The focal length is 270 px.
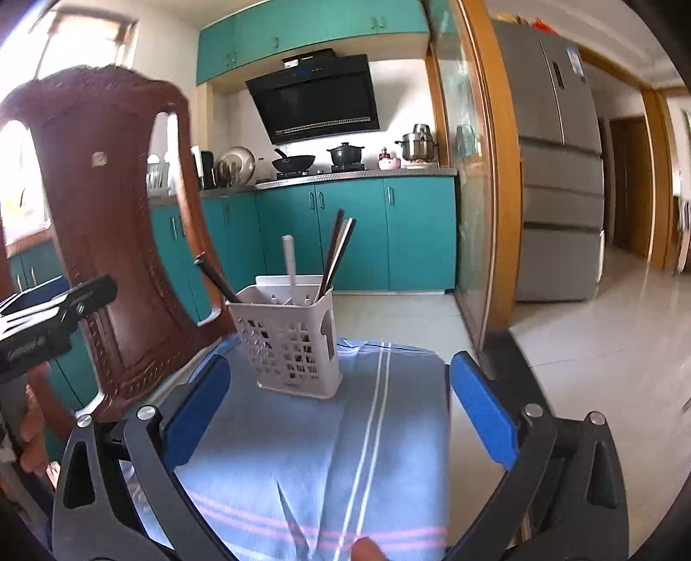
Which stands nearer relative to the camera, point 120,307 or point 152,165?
point 120,307

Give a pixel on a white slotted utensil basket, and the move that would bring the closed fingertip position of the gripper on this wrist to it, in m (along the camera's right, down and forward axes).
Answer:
[294,345], offset (-0.062, 0.049, 0.202)

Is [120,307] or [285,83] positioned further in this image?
[285,83]

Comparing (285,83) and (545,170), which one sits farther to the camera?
(285,83)

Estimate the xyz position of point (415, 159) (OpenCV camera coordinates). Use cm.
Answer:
(49.8, -81.5, 163.6)

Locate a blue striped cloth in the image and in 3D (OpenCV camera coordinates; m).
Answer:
[380,432], at (0.046, 0.180, 0.275)

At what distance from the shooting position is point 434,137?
5.487 feet

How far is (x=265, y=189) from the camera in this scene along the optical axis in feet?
5.158

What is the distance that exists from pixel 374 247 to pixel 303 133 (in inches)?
41.51

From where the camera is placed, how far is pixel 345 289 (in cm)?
172.0

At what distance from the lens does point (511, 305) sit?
3.553ft

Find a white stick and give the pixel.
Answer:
[290, 263]

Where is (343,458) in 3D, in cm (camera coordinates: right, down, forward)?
(0.2, 19.7, 24.6)

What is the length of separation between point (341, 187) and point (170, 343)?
1.336 metres

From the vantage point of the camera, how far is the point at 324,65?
132.6 cm

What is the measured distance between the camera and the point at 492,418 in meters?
0.070

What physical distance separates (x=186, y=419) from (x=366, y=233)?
1530 mm

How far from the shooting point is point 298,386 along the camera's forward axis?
14.07 inches

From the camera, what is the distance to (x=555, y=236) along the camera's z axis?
3.702 ft

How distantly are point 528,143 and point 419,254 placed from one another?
93.5 cm
